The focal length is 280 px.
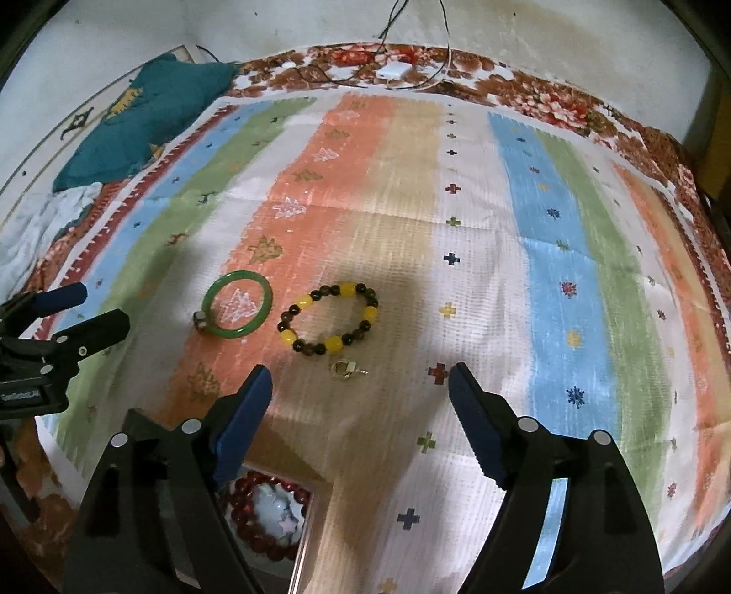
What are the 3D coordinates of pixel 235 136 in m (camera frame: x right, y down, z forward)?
(-0.255, -0.323, 0.448)

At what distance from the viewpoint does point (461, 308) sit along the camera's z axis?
24.0 centimetres

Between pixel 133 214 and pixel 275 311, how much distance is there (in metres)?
0.375

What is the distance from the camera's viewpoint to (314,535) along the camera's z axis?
0.144 metres

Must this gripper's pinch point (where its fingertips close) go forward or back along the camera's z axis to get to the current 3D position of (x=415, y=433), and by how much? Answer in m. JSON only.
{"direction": "forward", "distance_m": 0.054}

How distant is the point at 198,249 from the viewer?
0.951 ft

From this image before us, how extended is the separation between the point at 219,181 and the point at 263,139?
133 mm

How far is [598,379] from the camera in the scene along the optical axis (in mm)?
193

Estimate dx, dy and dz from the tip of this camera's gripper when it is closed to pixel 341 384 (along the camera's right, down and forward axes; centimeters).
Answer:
(-1.9, 2.9, 8.0)

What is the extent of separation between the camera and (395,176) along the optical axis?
1.131ft

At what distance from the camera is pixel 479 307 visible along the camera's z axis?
0.238 meters

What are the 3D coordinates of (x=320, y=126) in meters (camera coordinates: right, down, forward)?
(-0.080, -0.313, 0.436)

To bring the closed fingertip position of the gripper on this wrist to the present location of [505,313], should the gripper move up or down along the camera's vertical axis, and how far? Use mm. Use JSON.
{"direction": "up", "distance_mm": 24}

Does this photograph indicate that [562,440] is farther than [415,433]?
No

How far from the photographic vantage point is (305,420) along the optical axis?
19.5cm

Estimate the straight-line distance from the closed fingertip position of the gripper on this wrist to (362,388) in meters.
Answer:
0.084

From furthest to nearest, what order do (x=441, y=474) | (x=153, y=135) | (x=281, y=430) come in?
(x=153, y=135), (x=281, y=430), (x=441, y=474)

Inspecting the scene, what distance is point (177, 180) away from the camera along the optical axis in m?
0.385

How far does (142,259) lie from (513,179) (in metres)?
0.532

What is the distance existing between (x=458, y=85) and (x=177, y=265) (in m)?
0.738

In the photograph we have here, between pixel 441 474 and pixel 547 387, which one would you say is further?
pixel 547 387

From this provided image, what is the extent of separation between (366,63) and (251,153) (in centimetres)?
55.0

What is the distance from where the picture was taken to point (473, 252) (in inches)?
10.65

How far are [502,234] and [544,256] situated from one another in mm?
56

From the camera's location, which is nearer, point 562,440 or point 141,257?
point 562,440

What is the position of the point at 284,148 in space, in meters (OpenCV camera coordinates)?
(-0.130, -0.248, 0.400)

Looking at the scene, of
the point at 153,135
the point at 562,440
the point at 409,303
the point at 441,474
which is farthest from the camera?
the point at 153,135
